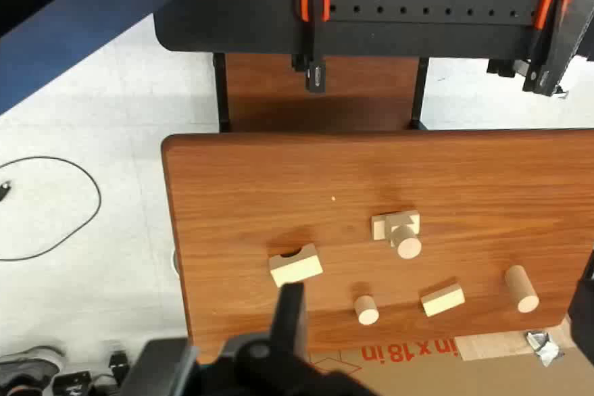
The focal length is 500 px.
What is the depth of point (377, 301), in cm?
74.5
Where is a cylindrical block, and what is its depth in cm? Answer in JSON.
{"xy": [524, 296], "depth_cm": 76.1}
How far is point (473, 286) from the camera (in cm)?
77.3
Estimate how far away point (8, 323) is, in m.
1.504
